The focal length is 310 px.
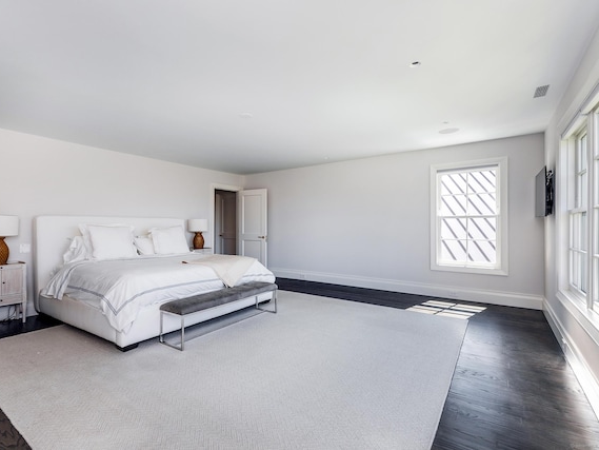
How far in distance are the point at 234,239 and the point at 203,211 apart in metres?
2.22

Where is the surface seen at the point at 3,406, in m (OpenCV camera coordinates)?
(-1.96, 1.20, 1.97)

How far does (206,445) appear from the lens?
65.3 inches

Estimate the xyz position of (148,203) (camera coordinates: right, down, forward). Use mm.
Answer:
(-2732, -382, 5510)

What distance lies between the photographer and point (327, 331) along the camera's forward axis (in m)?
3.50

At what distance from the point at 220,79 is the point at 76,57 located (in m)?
1.06

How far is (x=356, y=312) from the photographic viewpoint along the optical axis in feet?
14.0

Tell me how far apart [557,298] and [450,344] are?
1.33 metres

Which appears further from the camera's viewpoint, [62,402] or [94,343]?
[94,343]

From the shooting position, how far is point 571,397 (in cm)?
221

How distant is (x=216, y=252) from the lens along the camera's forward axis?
320 inches

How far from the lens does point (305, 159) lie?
599 centimetres

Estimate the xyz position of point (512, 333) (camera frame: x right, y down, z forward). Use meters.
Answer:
(2.32, 1.19, 3.50)

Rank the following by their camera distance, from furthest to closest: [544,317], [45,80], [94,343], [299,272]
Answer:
[299,272], [544,317], [94,343], [45,80]

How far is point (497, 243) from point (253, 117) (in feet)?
13.3

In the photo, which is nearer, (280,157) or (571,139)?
(571,139)

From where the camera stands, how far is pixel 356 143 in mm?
4907

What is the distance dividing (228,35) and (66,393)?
8.96 feet

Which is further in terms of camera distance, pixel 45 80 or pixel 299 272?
pixel 299 272

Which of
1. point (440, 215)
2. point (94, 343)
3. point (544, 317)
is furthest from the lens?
point (440, 215)

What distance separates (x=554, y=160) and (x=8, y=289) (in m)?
6.59

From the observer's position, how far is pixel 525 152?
4593mm

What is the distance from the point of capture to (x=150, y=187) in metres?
5.54
